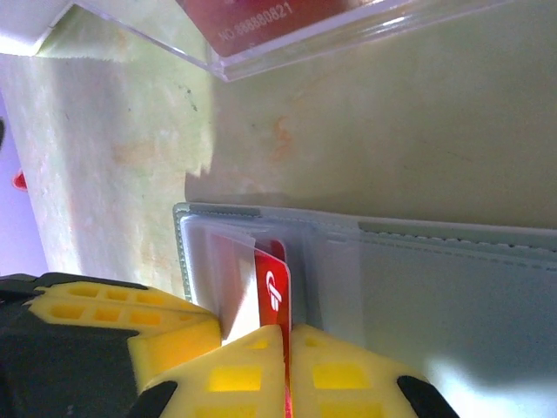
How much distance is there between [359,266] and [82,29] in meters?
0.222

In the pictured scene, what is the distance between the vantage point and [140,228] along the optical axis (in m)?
0.206

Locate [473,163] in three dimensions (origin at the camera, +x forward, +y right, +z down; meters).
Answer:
(0.068, 0.039, -0.009)

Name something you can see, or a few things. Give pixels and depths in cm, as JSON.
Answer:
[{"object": "red credit card", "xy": [277, 282], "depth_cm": 9.5}]

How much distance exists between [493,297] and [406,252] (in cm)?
2.0

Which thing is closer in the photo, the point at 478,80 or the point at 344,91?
the point at 478,80

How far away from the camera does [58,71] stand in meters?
0.258

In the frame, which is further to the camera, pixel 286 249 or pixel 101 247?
pixel 101 247

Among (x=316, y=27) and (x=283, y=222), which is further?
(x=283, y=222)

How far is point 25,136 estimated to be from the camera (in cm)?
41.5

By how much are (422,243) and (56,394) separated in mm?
106

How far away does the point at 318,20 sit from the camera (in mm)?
81

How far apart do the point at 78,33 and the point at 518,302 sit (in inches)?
10.25

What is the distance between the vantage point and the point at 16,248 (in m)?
0.553

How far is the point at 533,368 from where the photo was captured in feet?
0.220

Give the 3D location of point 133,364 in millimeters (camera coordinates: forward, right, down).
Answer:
(101, -44, 46)

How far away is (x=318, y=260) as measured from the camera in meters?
0.103

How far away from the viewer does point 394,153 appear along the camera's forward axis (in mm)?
80
